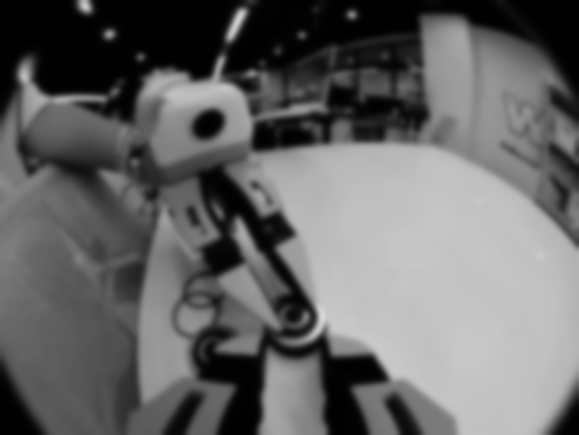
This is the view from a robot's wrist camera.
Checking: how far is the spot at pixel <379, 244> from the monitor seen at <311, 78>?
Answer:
~27.0 inches
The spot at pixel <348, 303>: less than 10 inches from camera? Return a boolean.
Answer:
True
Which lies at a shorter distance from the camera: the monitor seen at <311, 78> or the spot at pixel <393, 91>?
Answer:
Closer: the monitor seen at <311, 78>
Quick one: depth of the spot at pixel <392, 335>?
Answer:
Close to 4.6 inches.
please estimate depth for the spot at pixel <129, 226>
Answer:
Roughly 8.7 inches from the viewpoint.
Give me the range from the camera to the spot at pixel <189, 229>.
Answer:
4.7 inches, roughly.
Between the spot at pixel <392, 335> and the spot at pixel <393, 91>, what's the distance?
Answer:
Straight line: 146.9 inches.
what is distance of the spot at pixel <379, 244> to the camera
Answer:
Approximately 8.0 inches.
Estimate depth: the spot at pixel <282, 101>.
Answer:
192.5 inches.
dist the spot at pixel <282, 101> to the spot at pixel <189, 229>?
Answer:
Straight line: 225.8 inches.
